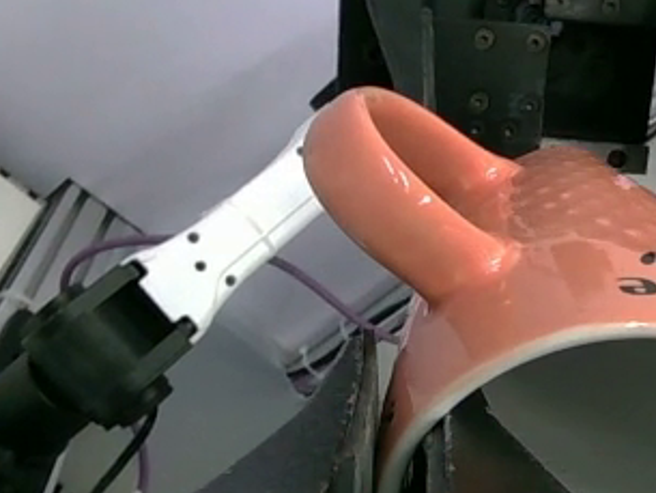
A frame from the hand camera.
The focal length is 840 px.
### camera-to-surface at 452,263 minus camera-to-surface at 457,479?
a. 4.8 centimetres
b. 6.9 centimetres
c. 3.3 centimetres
c

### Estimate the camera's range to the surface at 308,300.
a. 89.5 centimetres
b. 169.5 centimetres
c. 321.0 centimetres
a

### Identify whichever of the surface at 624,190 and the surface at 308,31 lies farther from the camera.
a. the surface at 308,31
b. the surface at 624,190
a

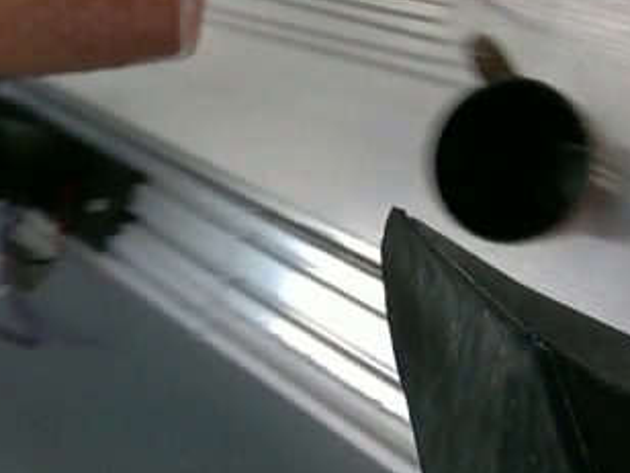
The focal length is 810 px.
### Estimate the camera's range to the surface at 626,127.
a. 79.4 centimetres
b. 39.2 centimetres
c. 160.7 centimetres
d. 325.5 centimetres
b

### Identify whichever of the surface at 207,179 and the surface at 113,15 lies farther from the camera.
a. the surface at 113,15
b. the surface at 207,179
b

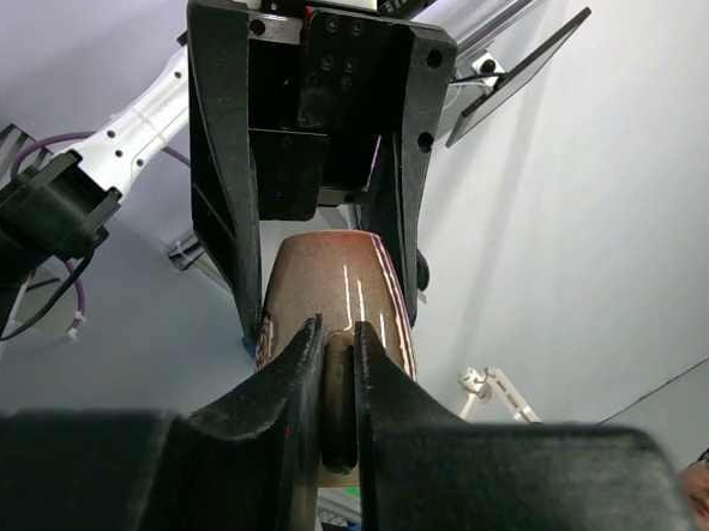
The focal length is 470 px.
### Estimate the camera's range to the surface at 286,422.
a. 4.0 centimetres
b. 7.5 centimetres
b

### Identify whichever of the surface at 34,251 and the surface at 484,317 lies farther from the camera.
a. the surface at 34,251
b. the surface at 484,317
b

